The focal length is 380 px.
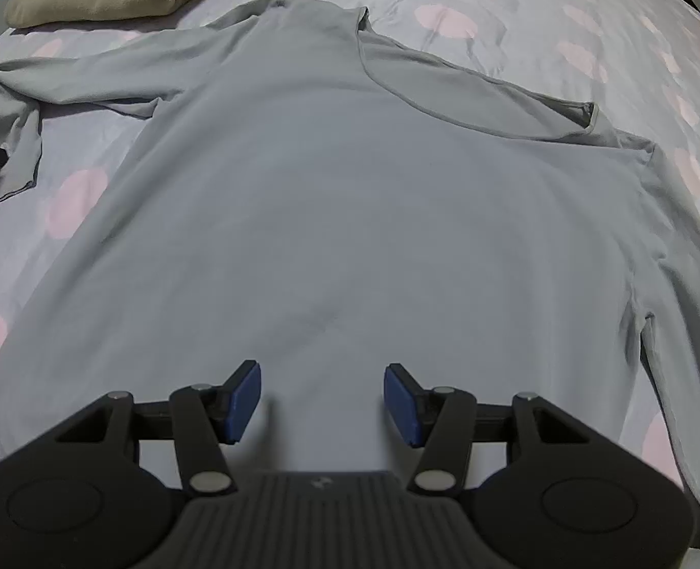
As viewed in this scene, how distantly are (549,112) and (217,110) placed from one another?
0.284 metres

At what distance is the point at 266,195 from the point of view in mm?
239

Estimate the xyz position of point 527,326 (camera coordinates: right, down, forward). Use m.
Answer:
(0.108, 0.025, 0.215)

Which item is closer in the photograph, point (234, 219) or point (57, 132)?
point (234, 219)

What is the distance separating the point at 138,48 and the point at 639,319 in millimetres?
521

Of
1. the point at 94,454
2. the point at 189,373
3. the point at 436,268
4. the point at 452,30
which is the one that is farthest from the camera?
the point at 452,30

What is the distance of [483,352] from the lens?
0.685 feet

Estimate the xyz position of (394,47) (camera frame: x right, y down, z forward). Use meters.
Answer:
(0.044, -0.221, 0.308)

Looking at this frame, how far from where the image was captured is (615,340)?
8.39 inches

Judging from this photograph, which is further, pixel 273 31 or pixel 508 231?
pixel 273 31

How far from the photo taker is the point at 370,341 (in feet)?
0.685

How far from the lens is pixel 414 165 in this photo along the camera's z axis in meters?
0.254

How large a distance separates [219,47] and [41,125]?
20.9 centimetres

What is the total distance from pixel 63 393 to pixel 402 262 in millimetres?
232

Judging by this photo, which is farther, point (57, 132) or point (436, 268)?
point (57, 132)

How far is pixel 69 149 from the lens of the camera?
263 millimetres

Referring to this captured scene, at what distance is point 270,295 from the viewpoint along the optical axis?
0.707 feet

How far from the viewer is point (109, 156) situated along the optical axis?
258 millimetres

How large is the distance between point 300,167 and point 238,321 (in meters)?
0.110

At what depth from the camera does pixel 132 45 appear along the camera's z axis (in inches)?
12.37

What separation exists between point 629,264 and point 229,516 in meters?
0.296

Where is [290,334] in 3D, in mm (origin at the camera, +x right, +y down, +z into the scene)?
(-32, 27, 208)

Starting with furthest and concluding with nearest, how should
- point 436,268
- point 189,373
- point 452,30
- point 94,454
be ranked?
point 452,30
point 436,268
point 189,373
point 94,454
